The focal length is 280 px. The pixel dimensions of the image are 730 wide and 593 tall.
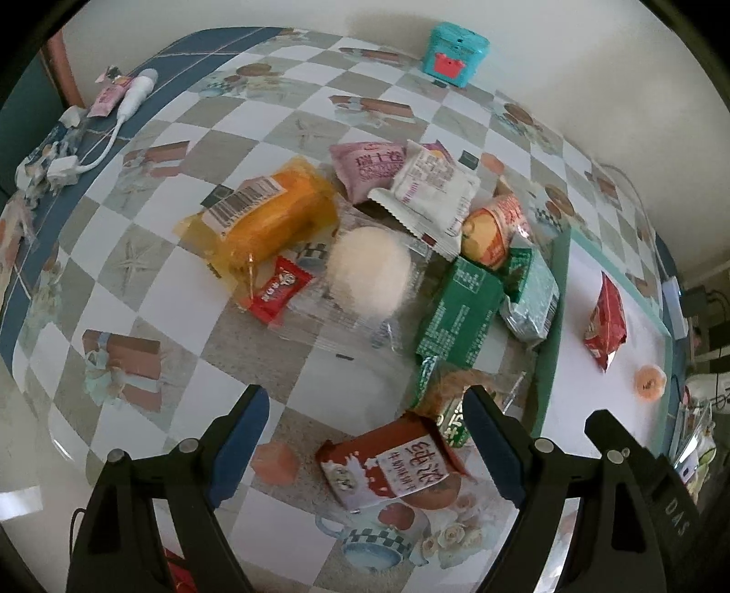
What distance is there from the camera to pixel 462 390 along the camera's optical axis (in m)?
0.147

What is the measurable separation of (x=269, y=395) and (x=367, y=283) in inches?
3.63

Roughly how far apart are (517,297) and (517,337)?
0.138ft

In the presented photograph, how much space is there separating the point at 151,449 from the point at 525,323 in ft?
0.924

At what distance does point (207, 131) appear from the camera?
209 millimetres

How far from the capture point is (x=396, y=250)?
0.520 feet

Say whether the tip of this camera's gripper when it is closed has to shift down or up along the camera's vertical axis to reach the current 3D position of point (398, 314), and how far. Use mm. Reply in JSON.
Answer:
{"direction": "up", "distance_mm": 34}

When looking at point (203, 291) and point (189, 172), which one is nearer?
point (203, 291)

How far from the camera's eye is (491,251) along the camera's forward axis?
0.612 feet

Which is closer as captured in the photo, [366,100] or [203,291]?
[203,291]

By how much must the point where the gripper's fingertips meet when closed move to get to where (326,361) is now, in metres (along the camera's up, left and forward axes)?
(0.004, 0.023, 0.045)

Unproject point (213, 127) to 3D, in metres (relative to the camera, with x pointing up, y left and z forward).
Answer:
(0.192, 0.155, 0.211)

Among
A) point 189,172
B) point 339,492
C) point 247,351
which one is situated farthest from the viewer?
point 189,172

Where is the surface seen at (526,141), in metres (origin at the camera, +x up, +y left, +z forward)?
(0.239, -0.226, 0.286)

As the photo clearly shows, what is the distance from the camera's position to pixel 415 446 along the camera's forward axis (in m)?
0.144

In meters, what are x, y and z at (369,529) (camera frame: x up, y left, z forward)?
(-0.146, -0.004, 0.149)

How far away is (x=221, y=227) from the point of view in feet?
0.458

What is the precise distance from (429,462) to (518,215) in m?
0.193

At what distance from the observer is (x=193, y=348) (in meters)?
0.162

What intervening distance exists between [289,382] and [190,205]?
16.4 cm

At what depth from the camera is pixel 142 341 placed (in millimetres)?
155

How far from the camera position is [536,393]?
18.1 centimetres

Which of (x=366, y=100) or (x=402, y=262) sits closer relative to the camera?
(x=402, y=262)

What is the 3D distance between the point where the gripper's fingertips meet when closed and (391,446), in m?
0.046

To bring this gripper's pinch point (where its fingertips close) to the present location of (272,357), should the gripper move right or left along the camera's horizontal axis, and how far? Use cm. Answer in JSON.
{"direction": "left", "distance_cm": 5.8}

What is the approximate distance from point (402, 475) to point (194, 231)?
18.9 centimetres

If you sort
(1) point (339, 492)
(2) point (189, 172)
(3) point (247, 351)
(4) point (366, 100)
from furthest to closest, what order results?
(4) point (366, 100), (2) point (189, 172), (3) point (247, 351), (1) point (339, 492)
